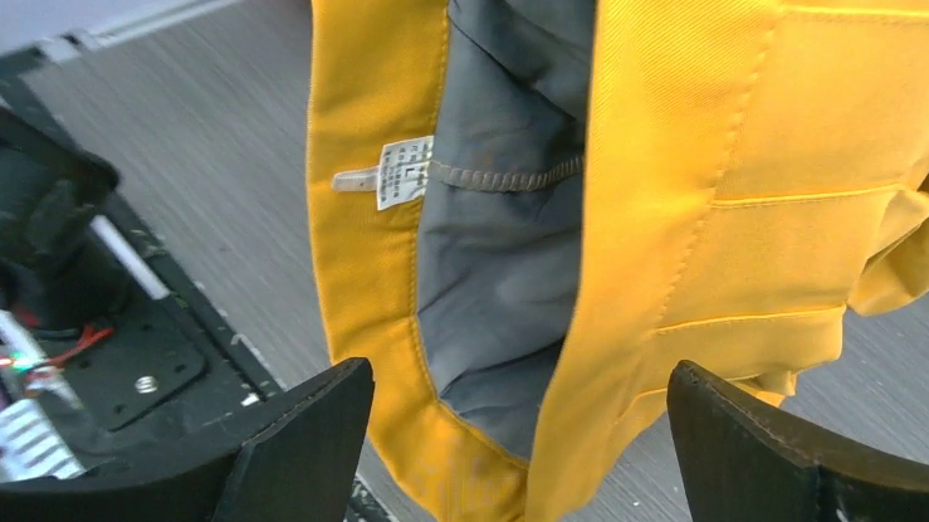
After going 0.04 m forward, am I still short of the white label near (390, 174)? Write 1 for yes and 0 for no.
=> 1
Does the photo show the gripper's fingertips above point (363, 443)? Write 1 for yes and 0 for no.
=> 1
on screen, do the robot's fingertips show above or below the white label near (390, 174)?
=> below
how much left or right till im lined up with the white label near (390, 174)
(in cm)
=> left by 4.2 cm
